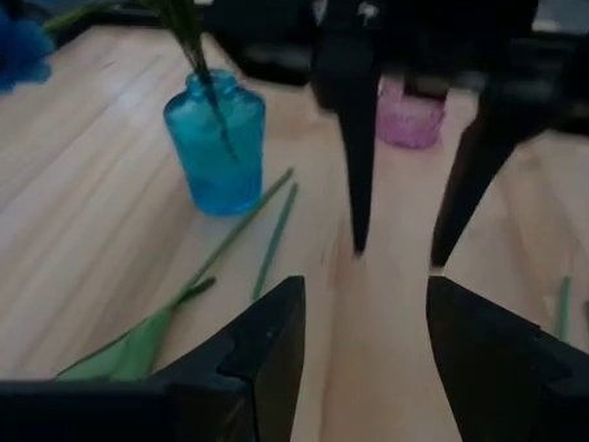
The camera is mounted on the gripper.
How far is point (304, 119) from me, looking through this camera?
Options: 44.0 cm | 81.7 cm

44.0 cm

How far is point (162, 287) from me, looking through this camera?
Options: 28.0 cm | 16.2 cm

28.0 cm

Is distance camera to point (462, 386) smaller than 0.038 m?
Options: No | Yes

No

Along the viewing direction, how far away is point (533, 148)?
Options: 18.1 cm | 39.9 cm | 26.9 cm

39.9 cm

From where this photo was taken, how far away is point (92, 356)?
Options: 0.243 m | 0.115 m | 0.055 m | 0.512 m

0.243 m

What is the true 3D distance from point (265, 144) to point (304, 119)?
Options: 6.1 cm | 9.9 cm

6.1 cm

